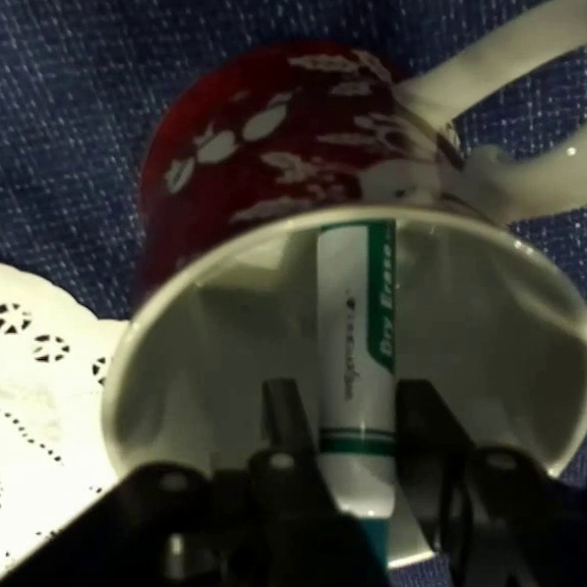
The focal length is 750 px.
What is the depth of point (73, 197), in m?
0.21
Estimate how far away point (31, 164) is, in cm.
20.2
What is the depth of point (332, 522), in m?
0.10
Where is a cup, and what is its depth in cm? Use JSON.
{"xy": [254, 131], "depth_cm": 14.5}
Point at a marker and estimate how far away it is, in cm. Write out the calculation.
Position in the image: (352, 337)
Opposite edges: (323, 392), (394, 392)
Apparent span = 394 - 323 = 71 px
Real span ≈ 1.5 cm
Distance from the camera = focal length · real span / apparent span = 750 · 1.5 / 71 = 15.8 cm
